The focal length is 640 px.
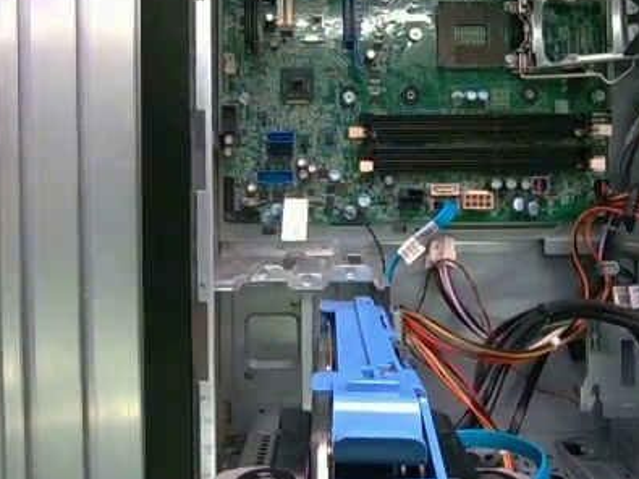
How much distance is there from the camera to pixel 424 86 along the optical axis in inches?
15.56

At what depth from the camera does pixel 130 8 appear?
414 millimetres

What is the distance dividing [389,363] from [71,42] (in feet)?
1.17

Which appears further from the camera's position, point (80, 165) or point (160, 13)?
point (80, 165)

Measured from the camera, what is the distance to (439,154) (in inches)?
15.49

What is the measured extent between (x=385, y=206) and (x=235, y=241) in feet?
0.32

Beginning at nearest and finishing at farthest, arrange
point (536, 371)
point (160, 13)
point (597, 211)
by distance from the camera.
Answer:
point (160, 13)
point (597, 211)
point (536, 371)

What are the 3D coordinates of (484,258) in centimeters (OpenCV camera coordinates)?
(10.6, 1.2, 41.3)

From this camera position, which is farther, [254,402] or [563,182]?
[254,402]

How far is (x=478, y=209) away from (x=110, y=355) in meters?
0.26

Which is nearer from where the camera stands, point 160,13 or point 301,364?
point 160,13

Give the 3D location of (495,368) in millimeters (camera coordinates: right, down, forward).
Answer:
(99, 72, 366)

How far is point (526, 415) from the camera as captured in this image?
42.4 cm

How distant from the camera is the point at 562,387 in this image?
42.2 centimetres

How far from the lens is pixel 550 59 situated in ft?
1.28

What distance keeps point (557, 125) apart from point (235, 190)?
0.670 ft

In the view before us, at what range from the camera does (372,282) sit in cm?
26.8

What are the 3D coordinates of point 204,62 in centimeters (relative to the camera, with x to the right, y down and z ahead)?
(-4.6, -7.1, 25.2)

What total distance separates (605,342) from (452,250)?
0.10 metres

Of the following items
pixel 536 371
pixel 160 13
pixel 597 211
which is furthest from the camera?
pixel 536 371

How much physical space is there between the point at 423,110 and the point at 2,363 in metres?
0.33

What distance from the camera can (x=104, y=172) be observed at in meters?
0.42

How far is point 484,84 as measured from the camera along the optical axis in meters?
0.39
